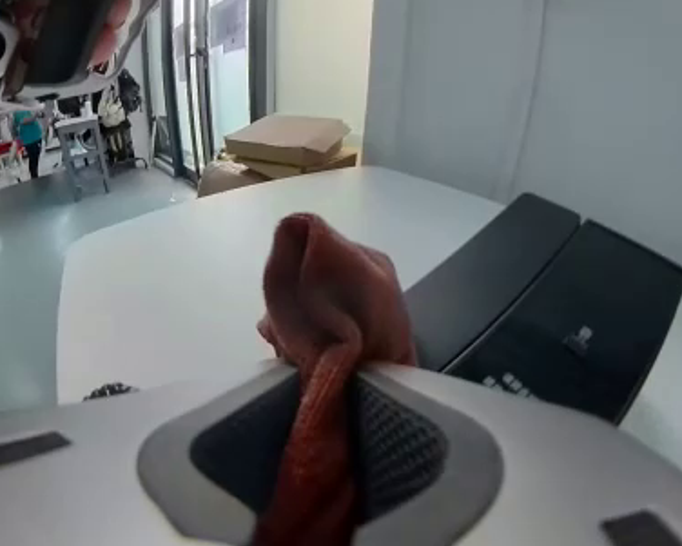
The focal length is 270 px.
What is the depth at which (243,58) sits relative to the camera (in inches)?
48.24

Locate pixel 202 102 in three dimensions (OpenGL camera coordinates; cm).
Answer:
(-104.0, 124.9, -164.1)

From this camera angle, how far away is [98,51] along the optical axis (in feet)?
0.25

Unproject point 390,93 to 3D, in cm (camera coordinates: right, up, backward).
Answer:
(12.4, 41.4, -55.1)

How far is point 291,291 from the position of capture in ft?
0.33

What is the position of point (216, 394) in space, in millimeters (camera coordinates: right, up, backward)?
(-37, -39, -79)

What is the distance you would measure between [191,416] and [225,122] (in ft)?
6.67

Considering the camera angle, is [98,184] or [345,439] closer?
[345,439]

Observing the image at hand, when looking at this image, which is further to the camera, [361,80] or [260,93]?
[260,93]

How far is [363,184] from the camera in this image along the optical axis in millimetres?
494

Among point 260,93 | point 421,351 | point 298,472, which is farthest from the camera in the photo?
point 260,93

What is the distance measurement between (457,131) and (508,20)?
0.25 metres

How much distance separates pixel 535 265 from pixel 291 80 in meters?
1.42

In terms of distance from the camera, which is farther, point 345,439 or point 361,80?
point 361,80

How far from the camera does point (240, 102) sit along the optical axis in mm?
1425

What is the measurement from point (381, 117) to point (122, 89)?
133.37 inches

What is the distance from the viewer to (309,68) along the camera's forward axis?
1.02 meters

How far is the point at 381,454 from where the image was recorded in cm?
8.9

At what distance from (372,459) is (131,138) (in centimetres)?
396.3

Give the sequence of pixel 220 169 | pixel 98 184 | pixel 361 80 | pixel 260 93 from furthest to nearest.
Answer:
pixel 98 184
pixel 260 93
pixel 361 80
pixel 220 169

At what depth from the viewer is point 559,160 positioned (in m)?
0.42

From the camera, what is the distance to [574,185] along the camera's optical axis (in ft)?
1.37

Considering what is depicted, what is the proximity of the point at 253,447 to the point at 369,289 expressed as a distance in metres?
0.07
